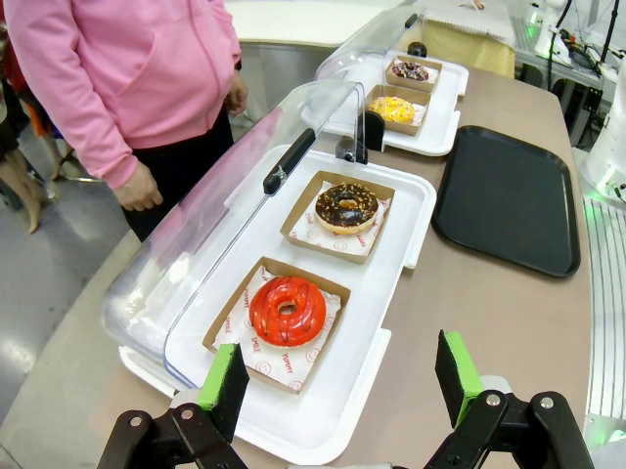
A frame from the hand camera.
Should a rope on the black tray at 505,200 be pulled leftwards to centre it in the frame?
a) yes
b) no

a)

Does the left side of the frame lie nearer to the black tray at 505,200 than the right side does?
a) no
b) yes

a)

